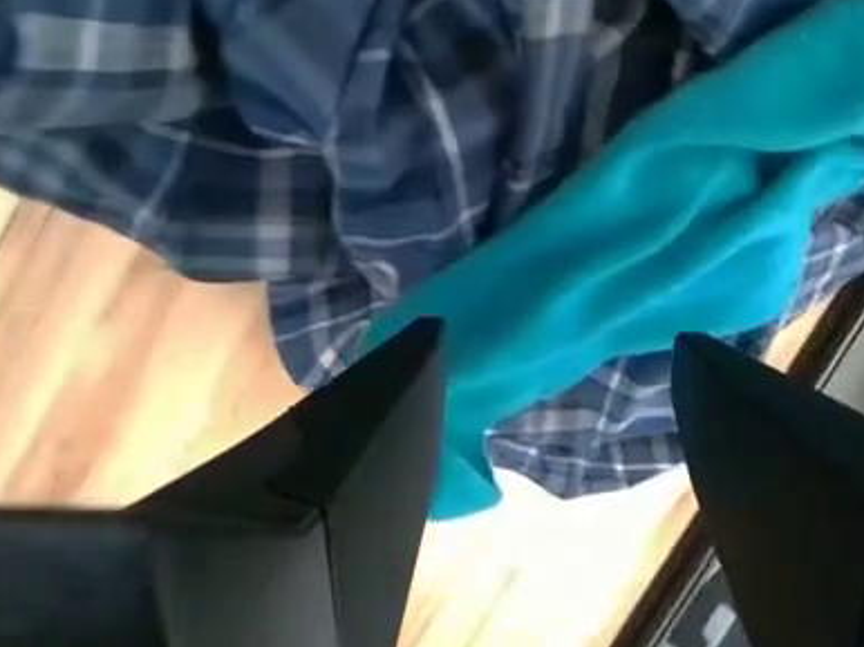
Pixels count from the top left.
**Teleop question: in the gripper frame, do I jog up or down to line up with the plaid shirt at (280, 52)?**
up

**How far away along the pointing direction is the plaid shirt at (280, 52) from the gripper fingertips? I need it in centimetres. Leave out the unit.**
0.5

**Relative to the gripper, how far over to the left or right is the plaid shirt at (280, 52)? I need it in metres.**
left by 0.039

